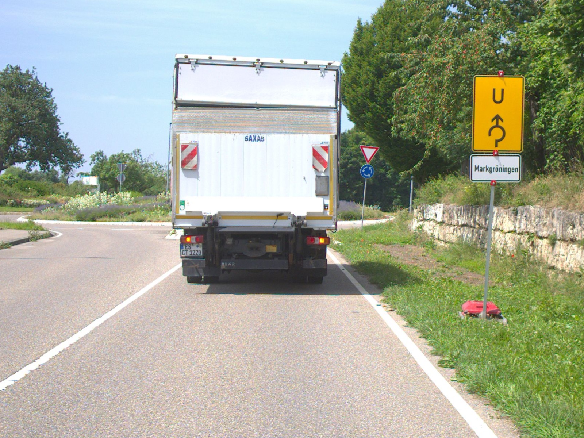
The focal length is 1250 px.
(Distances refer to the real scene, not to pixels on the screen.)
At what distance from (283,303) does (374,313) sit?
74.8 inches

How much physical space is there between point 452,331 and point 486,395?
4.02 m

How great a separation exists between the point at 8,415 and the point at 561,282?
1406cm

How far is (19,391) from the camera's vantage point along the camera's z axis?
9.94 metres

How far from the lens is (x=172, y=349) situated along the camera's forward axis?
12581 mm

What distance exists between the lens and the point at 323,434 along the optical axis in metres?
8.21

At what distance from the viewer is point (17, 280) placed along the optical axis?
851 inches

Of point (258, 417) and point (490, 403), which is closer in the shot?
point (258, 417)

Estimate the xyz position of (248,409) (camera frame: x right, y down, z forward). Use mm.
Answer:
(-321, 1391, 9194)

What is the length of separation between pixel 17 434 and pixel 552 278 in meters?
14.5

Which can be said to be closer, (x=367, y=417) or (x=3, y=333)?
(x=367, y=417)

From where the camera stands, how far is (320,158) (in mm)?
18703

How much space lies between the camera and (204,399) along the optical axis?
954 centimetres

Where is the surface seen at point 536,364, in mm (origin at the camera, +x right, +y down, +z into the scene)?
(2050, 1216, 10496)

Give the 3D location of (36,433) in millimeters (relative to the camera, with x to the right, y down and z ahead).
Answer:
(-1671, 1393, 8199)

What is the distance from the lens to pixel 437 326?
13924 mm

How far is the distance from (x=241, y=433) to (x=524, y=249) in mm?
16397

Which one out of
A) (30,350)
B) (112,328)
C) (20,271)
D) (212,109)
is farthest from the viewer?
(20,271)

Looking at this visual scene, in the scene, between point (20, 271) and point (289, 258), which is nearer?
point (289, 258)

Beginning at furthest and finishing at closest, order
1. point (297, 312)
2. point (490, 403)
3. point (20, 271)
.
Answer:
point (20, 271)
point (297, 312)
point (490, 403)

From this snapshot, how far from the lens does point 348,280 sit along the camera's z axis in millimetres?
23171

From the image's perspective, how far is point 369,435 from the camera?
8.23 metres

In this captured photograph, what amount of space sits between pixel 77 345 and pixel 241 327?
8.14 ft
